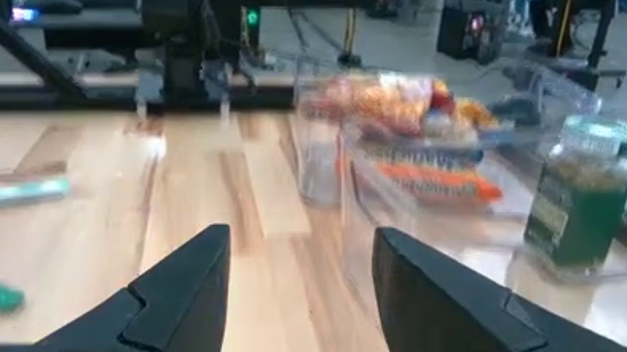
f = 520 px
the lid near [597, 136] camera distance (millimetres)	311
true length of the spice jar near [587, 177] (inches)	4.0
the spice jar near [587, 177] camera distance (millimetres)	311
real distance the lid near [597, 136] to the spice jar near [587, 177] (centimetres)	2.6
